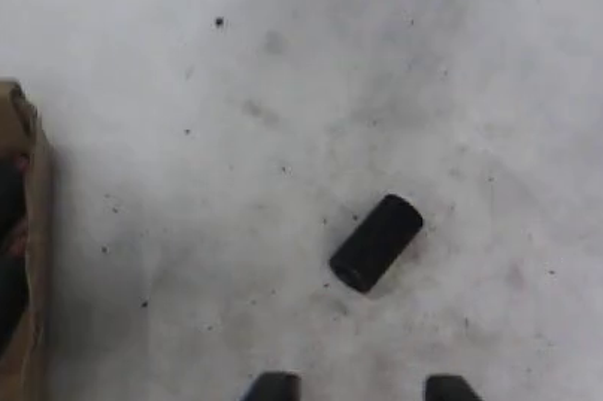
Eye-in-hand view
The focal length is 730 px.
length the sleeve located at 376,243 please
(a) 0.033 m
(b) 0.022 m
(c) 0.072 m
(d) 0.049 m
a
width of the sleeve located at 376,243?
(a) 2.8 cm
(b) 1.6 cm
b
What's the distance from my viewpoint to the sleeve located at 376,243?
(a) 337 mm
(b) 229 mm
b
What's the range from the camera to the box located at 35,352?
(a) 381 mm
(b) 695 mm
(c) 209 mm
c
